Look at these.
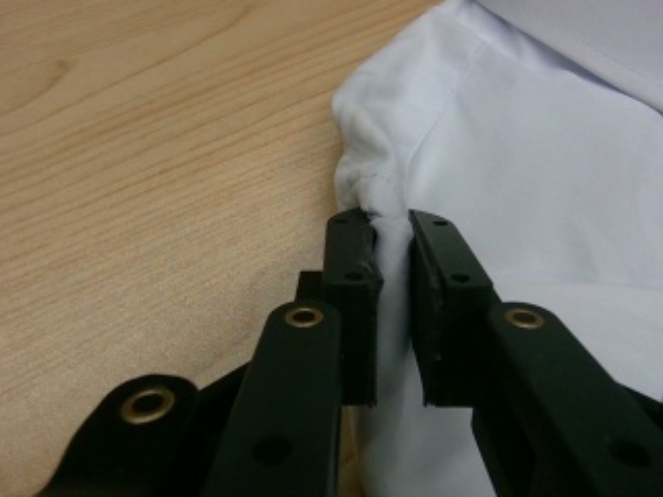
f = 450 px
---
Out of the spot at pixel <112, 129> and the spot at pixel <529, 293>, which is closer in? spot at pixel <529, 293>
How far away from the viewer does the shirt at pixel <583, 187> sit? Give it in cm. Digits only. 11.1
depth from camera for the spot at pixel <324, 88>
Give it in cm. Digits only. 14.6
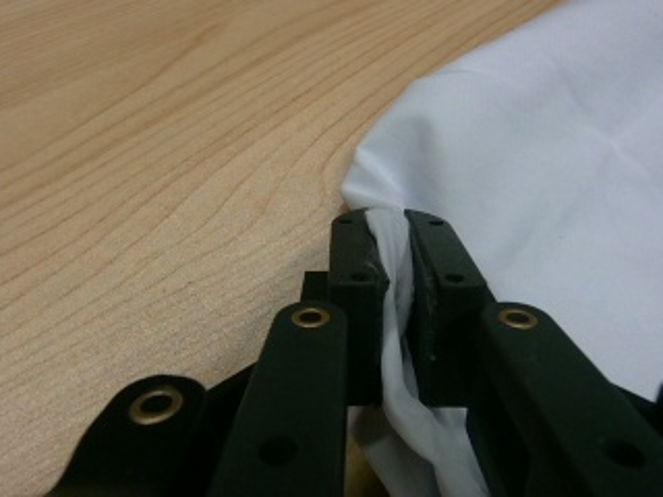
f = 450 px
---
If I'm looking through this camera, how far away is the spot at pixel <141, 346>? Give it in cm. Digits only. 10.2
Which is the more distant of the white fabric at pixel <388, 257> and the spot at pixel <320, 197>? spot at pixel <320, 197>
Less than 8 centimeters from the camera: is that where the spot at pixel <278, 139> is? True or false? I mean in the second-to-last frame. False.
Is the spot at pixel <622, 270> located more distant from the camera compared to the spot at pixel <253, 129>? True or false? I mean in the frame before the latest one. False.
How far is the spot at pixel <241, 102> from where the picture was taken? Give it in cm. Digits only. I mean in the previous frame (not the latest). 14.1
